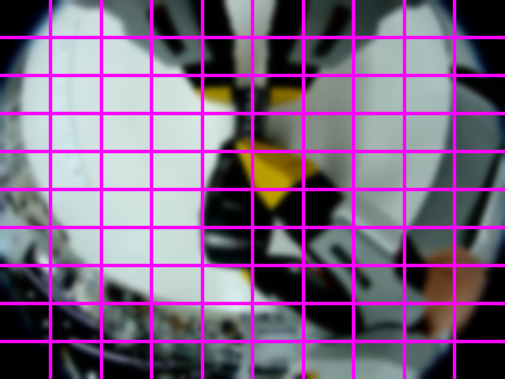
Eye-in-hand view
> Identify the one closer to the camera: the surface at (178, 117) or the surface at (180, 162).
That's the surface at (178, 117).
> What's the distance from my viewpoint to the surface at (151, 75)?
11.1 centimeters or so.
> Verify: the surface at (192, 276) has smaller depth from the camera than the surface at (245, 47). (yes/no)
no
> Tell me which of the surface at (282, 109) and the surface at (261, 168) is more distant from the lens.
The surface at (282, 109), by depth.
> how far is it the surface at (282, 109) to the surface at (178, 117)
Straight line: 9.2 centimeters.
